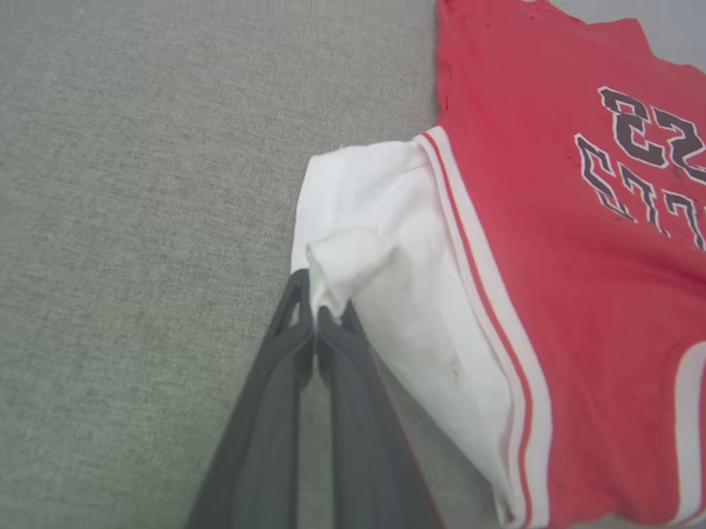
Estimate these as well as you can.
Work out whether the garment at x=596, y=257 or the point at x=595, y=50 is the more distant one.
the point at x=595, y=50
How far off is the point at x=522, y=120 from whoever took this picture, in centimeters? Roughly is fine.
23 cm
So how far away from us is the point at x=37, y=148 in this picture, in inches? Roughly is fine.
5 in
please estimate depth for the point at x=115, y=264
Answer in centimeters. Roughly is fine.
13 cm
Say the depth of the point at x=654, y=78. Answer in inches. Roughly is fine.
12 in
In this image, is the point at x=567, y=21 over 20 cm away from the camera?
yes
